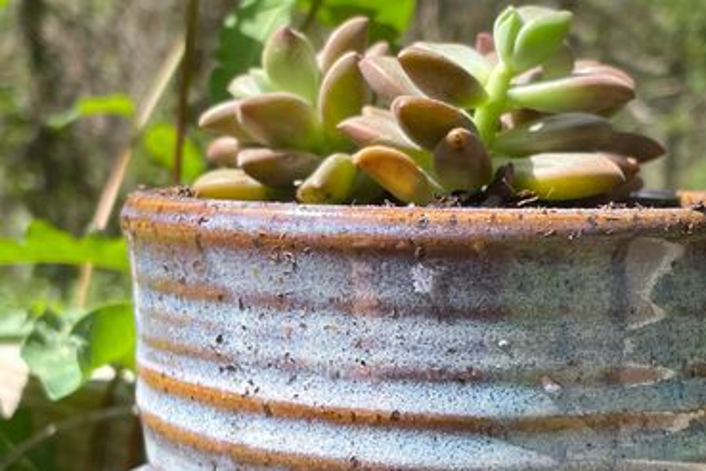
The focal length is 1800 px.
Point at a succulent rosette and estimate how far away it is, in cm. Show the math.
Location: (429, 121)
Edges: (203, 125), (655, 140)
Span in the image = sqrt((655 - 203)^2 + (140 - 125)^2) = 452 px
Actual span: about 9.3 cm
Distance = focal length * actual span / span in the image = 1800 * 9.3 / 452 = 37.0 cm
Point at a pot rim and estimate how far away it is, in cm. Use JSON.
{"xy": [454, 221], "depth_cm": 32.2}
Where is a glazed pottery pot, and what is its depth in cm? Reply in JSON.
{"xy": [462, 393], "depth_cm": 32.6}
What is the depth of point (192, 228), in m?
0.344
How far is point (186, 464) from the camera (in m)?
0.356
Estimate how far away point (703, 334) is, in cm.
33.9
